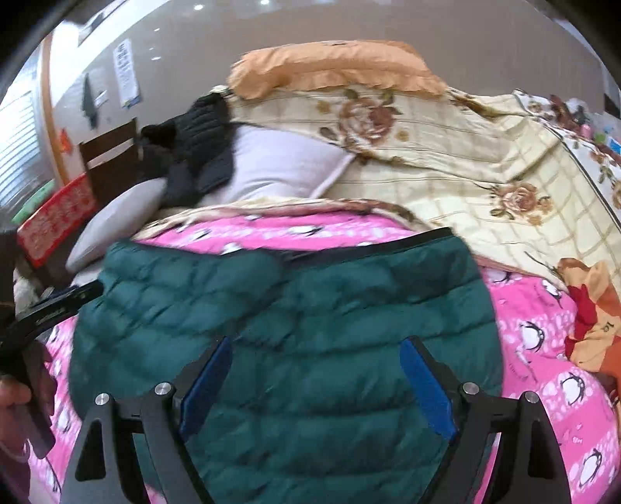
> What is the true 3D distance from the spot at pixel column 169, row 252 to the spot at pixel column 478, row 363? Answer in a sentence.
As the crow flies, the spot at pixel column 169, row 252 to the spot at pixel column 478, row 363 is 30.6 cm.
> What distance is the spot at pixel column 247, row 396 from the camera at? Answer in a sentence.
The depth of the spot at pixel column 247, row 396 is 14.9 cm.
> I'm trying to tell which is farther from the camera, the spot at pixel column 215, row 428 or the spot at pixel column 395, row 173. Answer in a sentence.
When the spot at pixel column 215, row 428 and the spot at pixel column 395, row 173 are compared by camera distance, the farther is the spot at pixel column 395, row 173.
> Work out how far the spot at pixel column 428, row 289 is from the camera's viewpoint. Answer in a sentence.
In this image, the depth of the spot at pixel column 428, row 289 is roughly 17.4 cm.
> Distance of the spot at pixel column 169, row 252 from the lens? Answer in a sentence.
The depth at the spot at pixel column 169, row 252 is 23.1 cm.
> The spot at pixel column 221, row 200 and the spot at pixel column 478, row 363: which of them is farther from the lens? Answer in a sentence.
Between the spot at pixel column 221, row 200 and the spot at pixel column 478, row 363, the more distant from the lens is the spot at pixel column 221, row 200.
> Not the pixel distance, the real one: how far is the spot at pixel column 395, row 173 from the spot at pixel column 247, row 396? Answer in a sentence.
Measured point to point, the spot at pixel column 395, row 173 and the spot at pixel column 247, row 396 are 71.7 cm apart.
